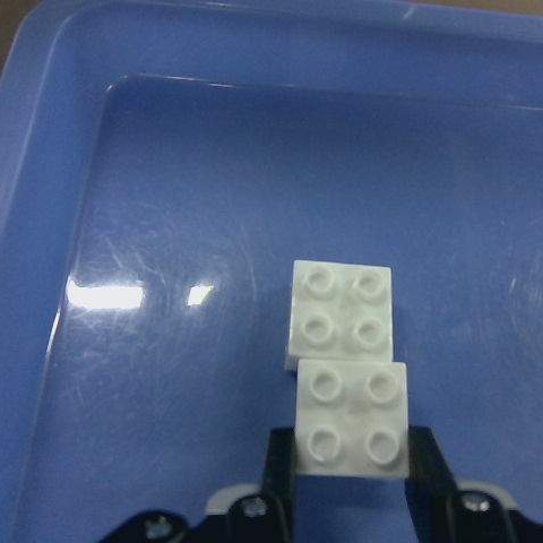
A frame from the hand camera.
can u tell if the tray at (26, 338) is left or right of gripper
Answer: Left
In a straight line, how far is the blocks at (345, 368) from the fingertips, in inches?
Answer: Roughly 1.1 in
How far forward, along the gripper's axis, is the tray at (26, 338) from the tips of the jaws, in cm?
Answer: Roughly 0.7 cm
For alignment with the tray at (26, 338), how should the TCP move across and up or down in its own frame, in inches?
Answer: Left: 3.9 in and up: 1.4 in
